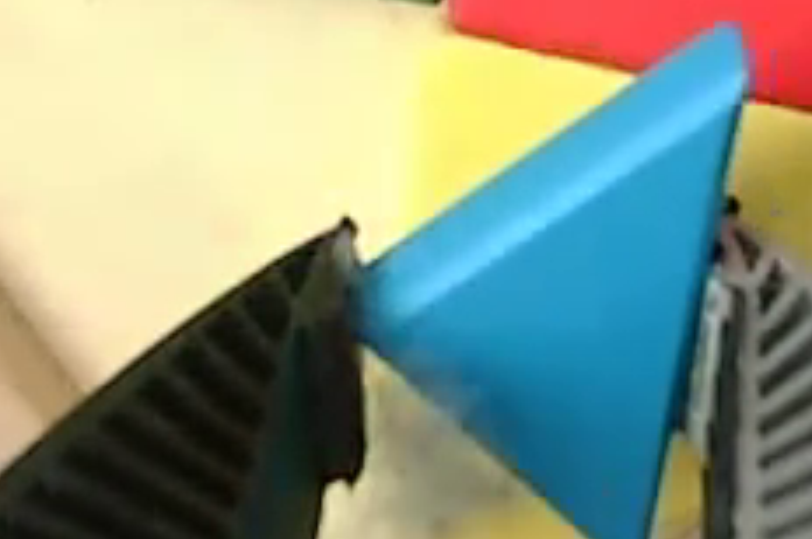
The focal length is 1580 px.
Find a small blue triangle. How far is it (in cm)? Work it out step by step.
Pixel: (540, 309)
Edge pixels: (410, 238), (700, 304)
Size in the image = sqrt((700 - 410)^2 + (304 - 238)^2) = 297 px
Real size: about 2.3 cm
Depth = focal length * real size / size in the image = 1580 * 2.3 / 297 = 12.2 cm
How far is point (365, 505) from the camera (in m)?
0.147
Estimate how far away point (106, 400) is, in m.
0.106
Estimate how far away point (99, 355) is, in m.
0.149
